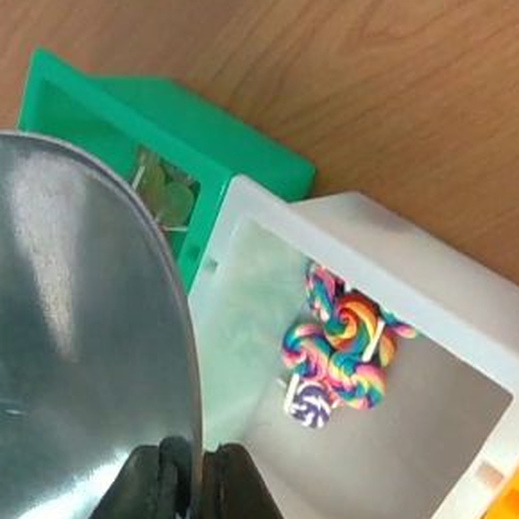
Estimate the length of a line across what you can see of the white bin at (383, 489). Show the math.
True size ≈ 11.9 cm
Edges: (195, 282), (492, 497)
Size in pixels = √((492 − 195)² + (497 − 282)²) = 367 px
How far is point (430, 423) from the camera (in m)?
0.290
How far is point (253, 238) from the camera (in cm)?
24.9
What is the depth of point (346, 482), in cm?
32.2
